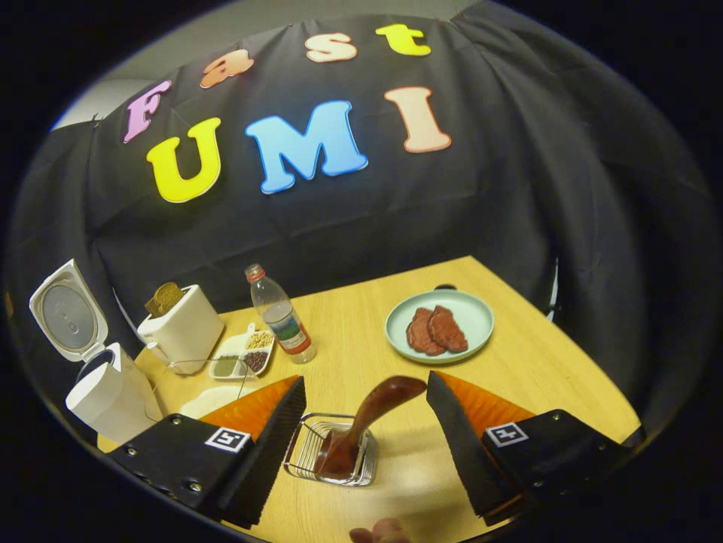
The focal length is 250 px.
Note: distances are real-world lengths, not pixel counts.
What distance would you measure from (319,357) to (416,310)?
0.730 feet

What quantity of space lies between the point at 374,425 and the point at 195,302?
1.788 feet

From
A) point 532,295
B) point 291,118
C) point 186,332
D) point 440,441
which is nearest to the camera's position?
point 440,441

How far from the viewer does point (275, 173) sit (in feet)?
2.239

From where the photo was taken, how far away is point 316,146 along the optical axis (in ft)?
2.182

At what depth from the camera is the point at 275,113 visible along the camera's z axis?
60.6 cm

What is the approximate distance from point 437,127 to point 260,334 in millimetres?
889

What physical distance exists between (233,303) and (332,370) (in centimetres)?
58.9

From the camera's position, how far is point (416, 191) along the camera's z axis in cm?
73.3

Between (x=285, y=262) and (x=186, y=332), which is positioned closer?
(x=186, y=332)

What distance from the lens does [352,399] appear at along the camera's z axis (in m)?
0.339

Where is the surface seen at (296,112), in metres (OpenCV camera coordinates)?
(-0.214, -0.589, 0.615)

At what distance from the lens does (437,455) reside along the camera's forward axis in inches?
8.23

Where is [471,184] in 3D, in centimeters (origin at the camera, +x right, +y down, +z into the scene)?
(37.9, -34.2, 72.9)

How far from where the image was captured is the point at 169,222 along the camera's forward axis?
66.5cm

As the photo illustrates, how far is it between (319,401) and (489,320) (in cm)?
33.5

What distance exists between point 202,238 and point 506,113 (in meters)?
1.252

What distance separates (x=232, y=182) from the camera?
2.203 feet

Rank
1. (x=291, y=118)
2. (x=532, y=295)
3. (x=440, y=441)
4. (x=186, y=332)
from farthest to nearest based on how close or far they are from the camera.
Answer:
(x=532, y=295)
(x=291, y=118)
(x=186, y=332)
(x=440, y=441)

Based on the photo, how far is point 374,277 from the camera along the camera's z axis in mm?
828

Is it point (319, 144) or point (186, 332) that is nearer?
point (186, 332)

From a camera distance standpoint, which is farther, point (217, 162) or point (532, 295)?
point (532, 295)

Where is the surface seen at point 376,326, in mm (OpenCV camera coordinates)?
(33, 131, 504)
